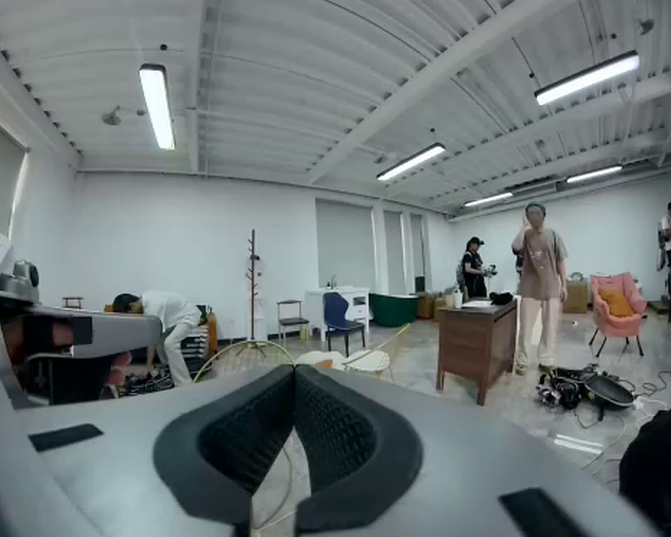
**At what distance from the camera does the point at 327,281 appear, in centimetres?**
426.6 cm.

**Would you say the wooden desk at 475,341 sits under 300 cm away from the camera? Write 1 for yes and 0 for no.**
1

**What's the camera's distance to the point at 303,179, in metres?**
3.802 m.

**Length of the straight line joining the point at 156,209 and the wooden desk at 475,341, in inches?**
169.8 in.

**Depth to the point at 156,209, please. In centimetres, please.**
266.0 cm.

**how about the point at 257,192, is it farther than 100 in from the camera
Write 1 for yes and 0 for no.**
1

